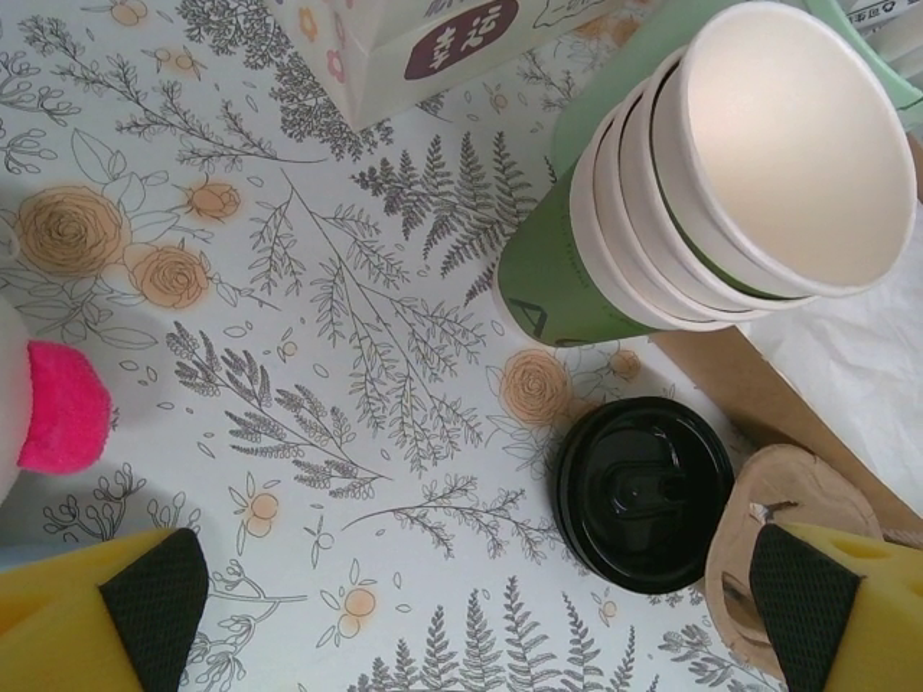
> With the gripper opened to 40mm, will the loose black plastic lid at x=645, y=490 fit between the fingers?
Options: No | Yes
No
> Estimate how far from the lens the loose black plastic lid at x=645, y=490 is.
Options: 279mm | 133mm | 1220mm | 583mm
279mm
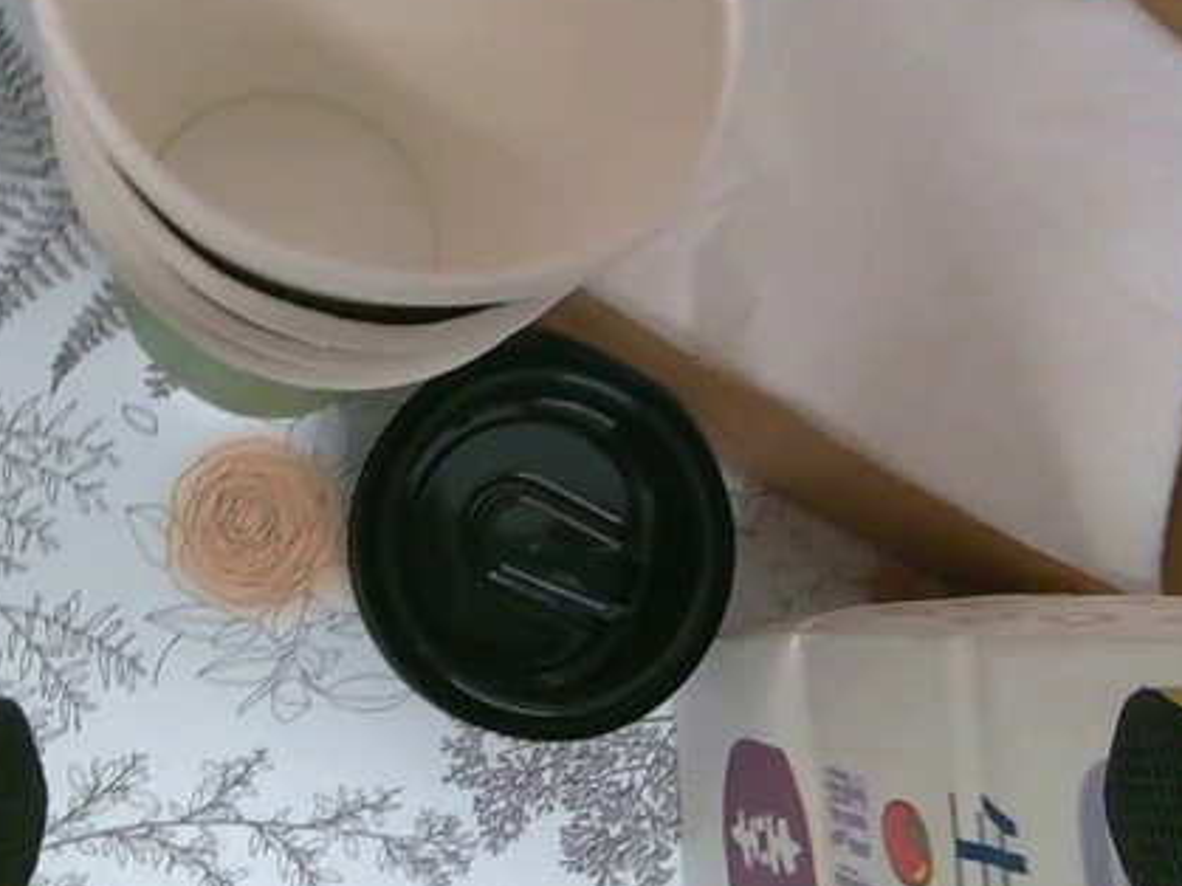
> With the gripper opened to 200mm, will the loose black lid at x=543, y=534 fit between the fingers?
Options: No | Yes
Yes
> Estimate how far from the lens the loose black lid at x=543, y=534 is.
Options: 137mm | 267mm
267mm
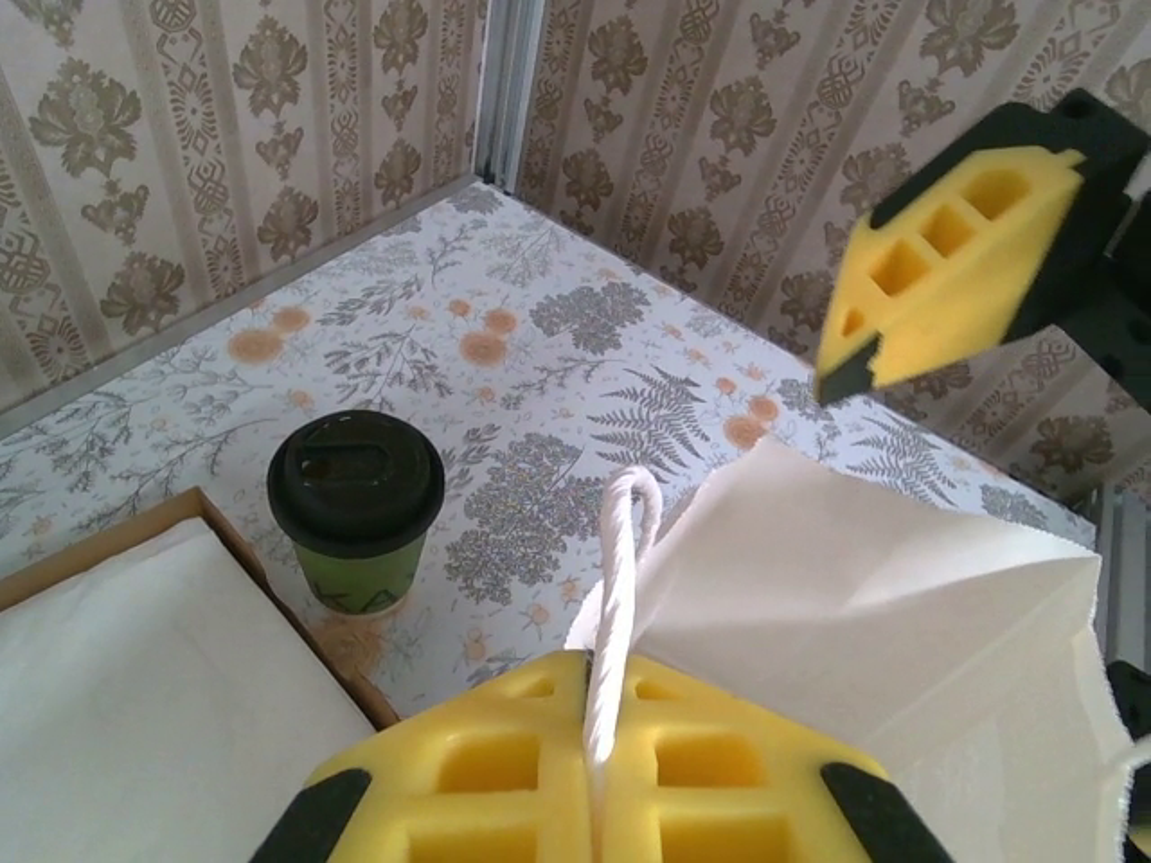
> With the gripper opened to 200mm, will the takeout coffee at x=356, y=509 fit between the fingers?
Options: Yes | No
Yes
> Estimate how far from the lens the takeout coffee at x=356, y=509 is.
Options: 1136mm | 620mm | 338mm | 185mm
338mm
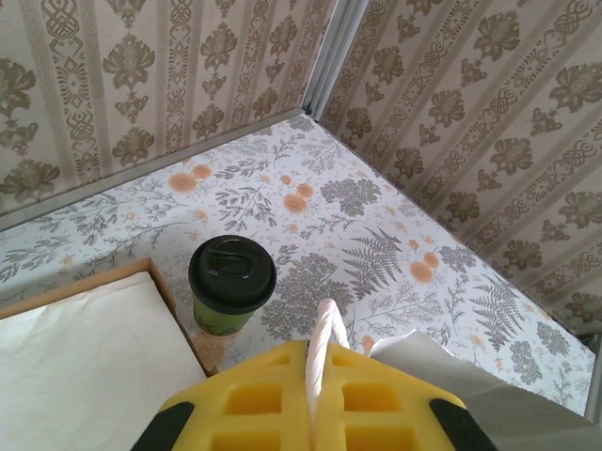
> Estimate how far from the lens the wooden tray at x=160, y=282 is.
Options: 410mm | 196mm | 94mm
410mm
